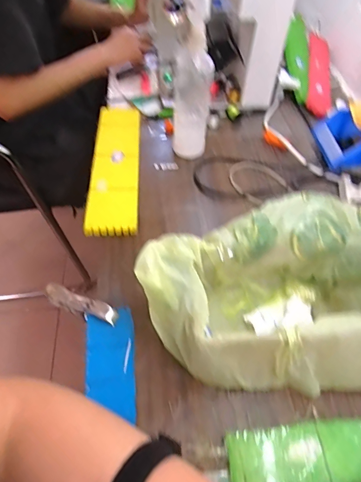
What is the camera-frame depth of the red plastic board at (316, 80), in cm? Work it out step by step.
Opposite edges: (317, 33), (317, 118)
Real span parallel to the image plane ≈ 21.2 cm
Span in pixels = 118 - 33 = 85 px
Focal length ≈ 350 px
Depth = focal length * real span / span in pixels = 350 * 21.2 / 85 = 87.3 cm
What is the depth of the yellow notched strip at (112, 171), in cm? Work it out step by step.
Opposite edges: (113, 107), (110, 236)
Real span parallel to the image plane ≈ 24.1 cm
Span in pixels = sqrt((113 - 110)^2 + (236 - 107)^2) = 129 px
Depth = focal length * real span / span in pixels = 350 * 24.1 / 129 = 65.4 cm
